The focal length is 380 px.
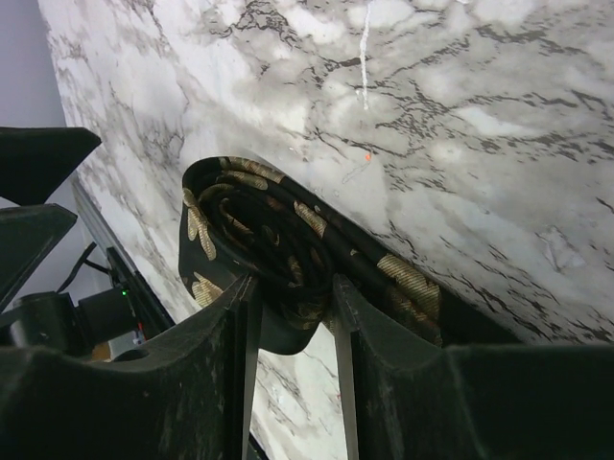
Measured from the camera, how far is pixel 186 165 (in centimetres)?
25.6

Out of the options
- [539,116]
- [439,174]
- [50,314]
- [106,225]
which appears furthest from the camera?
[106,225]

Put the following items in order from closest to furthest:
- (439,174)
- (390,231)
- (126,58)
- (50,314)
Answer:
(439,174) → (390,231) → (126,58) → (50,314)

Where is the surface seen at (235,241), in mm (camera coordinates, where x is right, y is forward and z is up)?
(-30, 152, -3)

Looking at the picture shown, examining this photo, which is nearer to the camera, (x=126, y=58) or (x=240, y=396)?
(x=240, y=396)

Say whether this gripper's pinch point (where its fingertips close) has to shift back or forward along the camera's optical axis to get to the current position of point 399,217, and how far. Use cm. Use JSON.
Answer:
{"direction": "back", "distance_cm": 1.8}

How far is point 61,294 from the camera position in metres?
0.45

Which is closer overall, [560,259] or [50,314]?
[560,259]

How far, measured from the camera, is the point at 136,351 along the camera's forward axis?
0.07 m

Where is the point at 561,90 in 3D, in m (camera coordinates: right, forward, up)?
(0.057, 0.085, 0.032)

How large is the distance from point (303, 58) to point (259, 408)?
0.818ft

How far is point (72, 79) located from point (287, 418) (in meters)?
0.45

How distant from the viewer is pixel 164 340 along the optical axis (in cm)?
8.2

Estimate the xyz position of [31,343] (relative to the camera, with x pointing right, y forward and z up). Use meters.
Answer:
(-0.299, 0.398, -0.119)

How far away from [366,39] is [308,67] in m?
0.03

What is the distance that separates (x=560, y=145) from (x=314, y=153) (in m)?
0.09

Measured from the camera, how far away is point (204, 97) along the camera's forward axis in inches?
8.28

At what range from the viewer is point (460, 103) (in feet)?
0.34

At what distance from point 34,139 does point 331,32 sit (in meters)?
0.20

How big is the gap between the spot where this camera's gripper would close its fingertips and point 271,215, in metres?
0.03

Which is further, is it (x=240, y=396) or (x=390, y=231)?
(x=390, y=231)

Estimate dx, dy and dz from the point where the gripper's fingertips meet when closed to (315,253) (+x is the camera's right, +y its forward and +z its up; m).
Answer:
(0.008, 0.004, 0.011)

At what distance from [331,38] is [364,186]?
0.05 meters

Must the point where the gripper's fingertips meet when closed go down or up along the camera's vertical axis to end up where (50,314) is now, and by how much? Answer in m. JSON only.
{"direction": "down", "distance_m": 0.073}

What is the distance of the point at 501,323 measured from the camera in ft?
0.37

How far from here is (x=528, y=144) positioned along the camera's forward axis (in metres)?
0.09

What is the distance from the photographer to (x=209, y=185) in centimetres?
17.0
